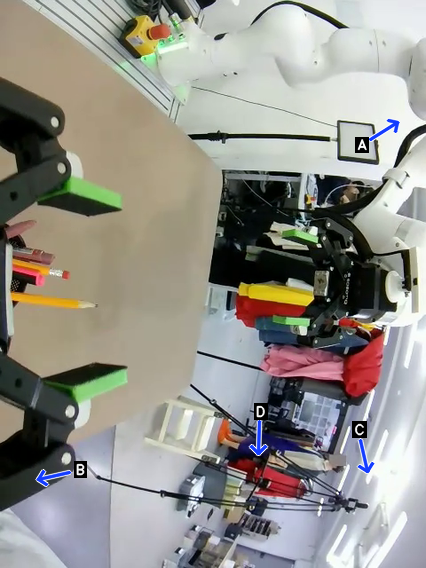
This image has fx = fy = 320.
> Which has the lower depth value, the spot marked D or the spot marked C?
the spot marked D
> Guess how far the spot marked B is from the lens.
0.08 metres
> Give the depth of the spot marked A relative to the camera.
1.23 metres
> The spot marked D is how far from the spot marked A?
4.12 metres
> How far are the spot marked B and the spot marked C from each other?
6.66 metres
